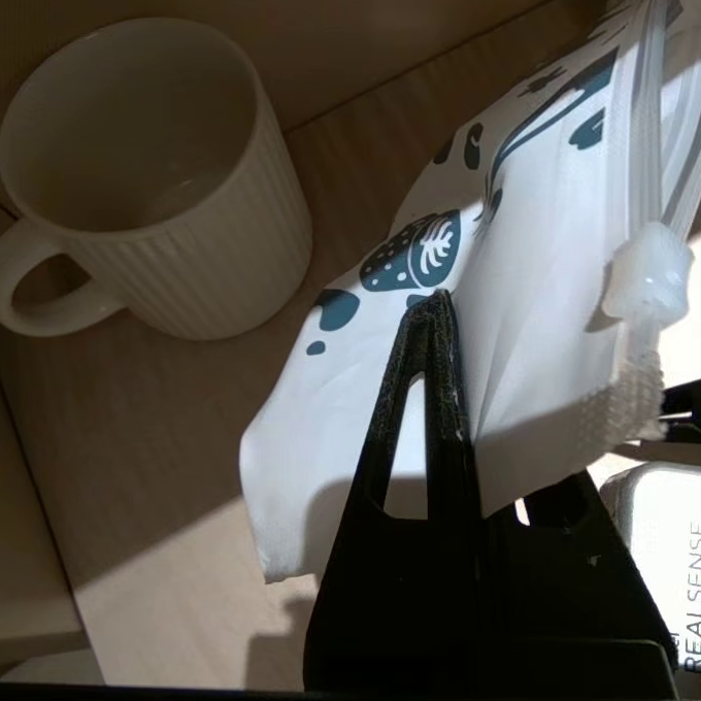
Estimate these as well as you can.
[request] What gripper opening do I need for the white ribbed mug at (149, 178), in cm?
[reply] Around 10.1 cm, I'd say.
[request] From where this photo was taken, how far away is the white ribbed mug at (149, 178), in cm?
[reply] Roughly 28.9 cm from the viewpoint.
